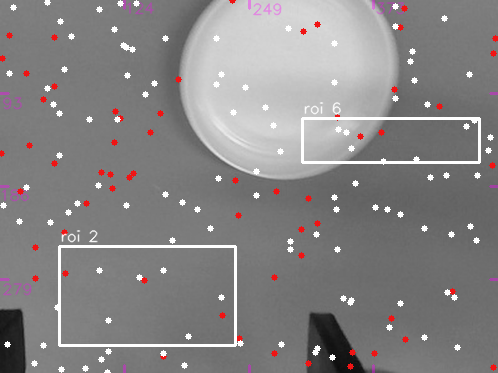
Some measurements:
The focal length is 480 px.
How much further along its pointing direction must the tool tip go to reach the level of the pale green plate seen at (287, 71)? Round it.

32 cm

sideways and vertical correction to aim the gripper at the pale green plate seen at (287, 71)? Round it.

Right 10 cm, then up 10 cm

